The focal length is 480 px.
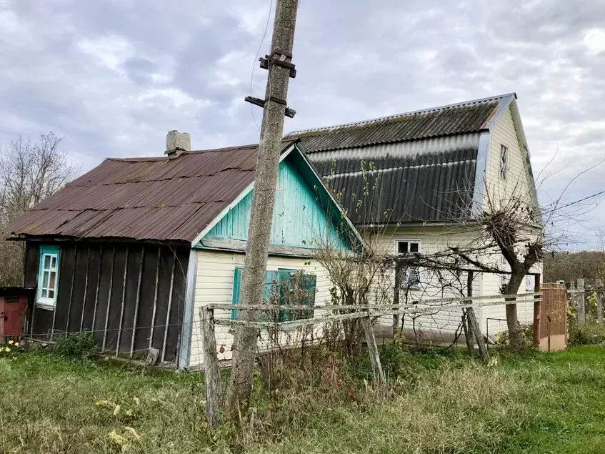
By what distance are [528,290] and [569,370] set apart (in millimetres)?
9464

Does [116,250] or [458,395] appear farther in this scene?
[116,250]

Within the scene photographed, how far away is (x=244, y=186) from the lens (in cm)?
993

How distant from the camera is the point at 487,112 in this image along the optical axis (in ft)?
50.6

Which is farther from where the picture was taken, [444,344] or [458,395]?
[444,344]

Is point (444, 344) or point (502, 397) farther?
point (444, 344)

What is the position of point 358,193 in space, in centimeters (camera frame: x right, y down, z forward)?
(195, -116, 1682)

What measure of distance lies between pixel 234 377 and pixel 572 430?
3583mm

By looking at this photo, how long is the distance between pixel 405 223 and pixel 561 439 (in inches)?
427

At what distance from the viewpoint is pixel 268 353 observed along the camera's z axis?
236 inches

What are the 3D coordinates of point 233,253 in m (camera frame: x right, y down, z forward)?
(-1.46, 0.56, 10.20)

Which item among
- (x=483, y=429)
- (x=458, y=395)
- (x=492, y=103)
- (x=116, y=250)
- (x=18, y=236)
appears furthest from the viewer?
(x=492, y=103)

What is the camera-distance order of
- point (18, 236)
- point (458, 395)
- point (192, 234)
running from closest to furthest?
point (458, 395)
point (192, 234)
point (18, 236)

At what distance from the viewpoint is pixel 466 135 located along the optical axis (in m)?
15.0

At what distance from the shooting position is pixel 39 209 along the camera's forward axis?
13.5m

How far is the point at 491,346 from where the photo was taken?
39.1 feet

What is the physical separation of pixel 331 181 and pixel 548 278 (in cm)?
1576

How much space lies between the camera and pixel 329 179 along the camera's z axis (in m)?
17.9

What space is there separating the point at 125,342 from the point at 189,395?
3995 mm

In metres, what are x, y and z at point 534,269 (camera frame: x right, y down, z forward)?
(8.13, 1.49, 17.14)

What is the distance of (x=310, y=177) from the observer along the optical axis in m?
12.1

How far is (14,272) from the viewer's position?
61.4ft

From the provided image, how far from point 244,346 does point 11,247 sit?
18.2m
